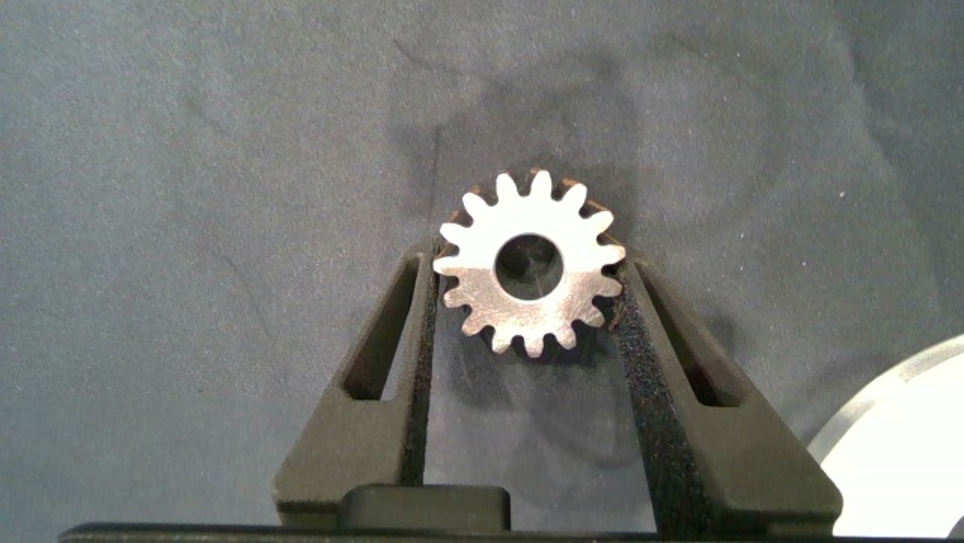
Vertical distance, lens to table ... 13.0 cm
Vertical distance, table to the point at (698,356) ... 4.6 cm
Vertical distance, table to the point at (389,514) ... 7.9 cm
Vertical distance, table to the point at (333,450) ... 7.0 cm
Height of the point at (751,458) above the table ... 6.7 cm
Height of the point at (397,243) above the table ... 0.0 cm
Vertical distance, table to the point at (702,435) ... 6.4 cm
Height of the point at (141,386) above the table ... 0.0 cm
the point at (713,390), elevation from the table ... 5.2 cm
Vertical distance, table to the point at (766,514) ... 7.5 cm
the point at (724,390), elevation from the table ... 5.3 cm
